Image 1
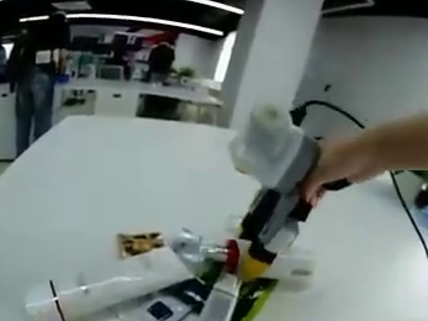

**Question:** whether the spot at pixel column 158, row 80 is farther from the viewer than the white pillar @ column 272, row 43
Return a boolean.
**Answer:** true

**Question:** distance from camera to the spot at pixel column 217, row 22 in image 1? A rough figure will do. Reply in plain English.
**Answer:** 5.5 m.

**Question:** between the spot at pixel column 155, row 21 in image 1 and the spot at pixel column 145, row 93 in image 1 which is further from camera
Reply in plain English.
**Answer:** The spot at pixel column 155, row 21 in image 1 is the farther one.

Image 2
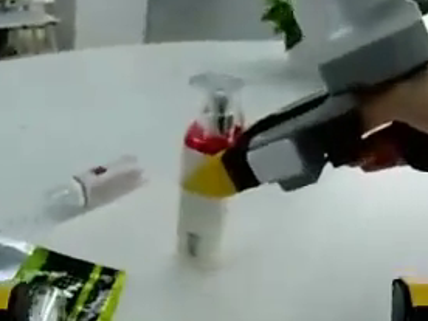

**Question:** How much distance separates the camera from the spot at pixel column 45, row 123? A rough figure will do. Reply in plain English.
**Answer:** 0.5 m or so.

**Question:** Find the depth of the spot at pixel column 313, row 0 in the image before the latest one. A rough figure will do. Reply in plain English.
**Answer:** Close to 2.4 m.

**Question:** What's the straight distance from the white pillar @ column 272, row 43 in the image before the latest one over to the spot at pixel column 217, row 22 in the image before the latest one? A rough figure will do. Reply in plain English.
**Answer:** It's about 3.5 m.

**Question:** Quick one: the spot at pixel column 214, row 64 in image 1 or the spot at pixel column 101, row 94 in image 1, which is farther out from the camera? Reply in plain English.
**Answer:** I'd go with the spot at pixel column 214, row 64 in image 1.

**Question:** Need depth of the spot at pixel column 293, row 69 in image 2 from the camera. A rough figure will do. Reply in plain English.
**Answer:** Looks like 1.1 m.

